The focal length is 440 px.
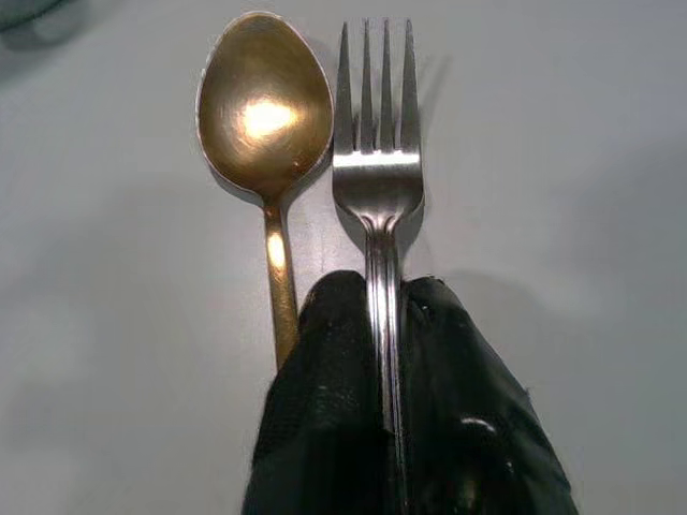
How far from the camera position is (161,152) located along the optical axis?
13.4 centimetres

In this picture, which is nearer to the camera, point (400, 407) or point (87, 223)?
point (400, 407)

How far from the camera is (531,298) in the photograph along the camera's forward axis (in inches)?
4.33

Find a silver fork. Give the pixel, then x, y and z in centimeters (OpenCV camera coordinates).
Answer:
[378,161], at (0.8, -2.4, 11.1)

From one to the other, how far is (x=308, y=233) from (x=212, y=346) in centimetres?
3.9

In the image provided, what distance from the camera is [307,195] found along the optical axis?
0.124 metres

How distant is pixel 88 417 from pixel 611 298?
0.136m

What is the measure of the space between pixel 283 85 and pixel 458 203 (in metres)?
0.059

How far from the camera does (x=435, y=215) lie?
119 millimetres

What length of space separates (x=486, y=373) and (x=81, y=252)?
11.8cm

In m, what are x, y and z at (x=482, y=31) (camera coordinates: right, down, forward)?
(0.042, -0.070, 0.135)

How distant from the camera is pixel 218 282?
0.119 m

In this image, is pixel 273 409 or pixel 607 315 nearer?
pixel 273 409

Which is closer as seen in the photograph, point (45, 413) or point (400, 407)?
point (400, 407)

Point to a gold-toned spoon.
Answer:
[265,107]

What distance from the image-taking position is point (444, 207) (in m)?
0.120

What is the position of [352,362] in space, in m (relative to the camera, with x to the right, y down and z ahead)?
(0.001, 0.017, 0.070)

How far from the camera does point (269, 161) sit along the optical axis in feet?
0.397

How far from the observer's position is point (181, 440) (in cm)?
10.7
